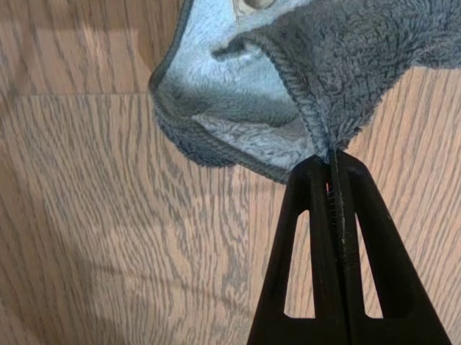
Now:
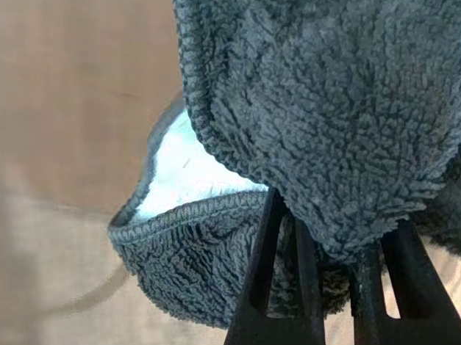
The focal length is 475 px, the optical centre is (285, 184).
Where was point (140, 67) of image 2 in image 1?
out of view
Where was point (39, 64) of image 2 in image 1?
out of view
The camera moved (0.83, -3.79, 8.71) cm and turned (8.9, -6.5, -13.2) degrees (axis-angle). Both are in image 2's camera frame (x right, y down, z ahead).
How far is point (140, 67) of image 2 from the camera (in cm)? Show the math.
Same point in image 1: out of view, so can't triangulate
Depth by eye ≈ 15.0 cm
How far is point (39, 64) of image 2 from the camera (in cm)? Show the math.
Same point in image 1: out of view, so can't triangulate
Depth by eye ≈ 15.3 cm
